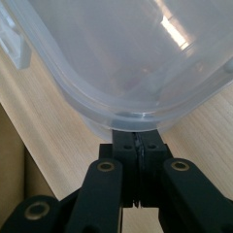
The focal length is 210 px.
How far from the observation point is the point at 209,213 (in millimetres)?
50

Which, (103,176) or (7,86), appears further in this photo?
(7,86)

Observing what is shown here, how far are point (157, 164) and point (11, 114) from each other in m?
0.23

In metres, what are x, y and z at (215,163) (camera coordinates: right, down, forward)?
(0.103, 0.049, 0.219)

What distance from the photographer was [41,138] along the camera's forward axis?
245mm

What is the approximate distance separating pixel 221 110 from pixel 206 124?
2.3 cm

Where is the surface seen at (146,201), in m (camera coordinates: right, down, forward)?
(0.012, 0.033, 0.082)

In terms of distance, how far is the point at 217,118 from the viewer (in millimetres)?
224

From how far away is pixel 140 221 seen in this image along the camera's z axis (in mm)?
219

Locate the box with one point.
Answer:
(141, 53)

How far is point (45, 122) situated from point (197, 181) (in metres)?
0.21

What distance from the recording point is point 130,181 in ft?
0.27

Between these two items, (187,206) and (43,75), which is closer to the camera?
(187,206)

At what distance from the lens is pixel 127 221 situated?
221mm

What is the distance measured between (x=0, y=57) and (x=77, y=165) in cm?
17.1

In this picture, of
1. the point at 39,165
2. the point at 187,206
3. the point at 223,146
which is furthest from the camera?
the point at 39,165

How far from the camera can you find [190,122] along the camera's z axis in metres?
0.23

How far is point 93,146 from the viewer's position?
23.5 centimetres
